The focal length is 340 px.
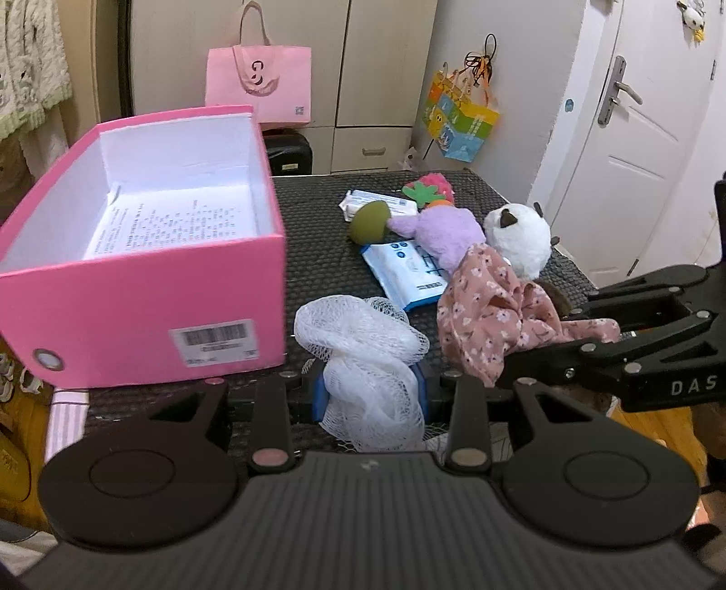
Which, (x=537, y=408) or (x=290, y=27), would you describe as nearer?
(x=537, y=408)

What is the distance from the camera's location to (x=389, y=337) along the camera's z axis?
13.1 centimetres

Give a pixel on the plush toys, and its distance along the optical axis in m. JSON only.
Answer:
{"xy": [454, 232], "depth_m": 0.300}

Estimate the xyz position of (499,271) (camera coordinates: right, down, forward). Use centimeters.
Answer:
(6.5, -0.5, 15.8)

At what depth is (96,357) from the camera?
155mm

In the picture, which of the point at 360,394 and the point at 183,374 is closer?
the point at 360,394

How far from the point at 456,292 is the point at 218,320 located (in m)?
0.125

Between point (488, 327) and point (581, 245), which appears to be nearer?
point (488, 327)

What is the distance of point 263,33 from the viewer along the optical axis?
0.787 meters

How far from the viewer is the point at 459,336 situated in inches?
5.80

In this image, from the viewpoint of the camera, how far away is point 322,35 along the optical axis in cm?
87.0

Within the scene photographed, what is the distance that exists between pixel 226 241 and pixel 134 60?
1019mm

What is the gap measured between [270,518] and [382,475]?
22mm

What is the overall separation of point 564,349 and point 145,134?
17.28 inches

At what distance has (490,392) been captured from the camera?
0.320ft

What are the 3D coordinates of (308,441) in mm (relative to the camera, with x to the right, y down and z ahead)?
(-36, 96, 186)

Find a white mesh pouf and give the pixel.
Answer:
(363, 345)

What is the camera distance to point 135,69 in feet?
2.205

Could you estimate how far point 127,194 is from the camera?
1.118ft

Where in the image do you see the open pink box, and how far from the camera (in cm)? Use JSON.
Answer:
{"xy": [150, 291], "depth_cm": 14.1}
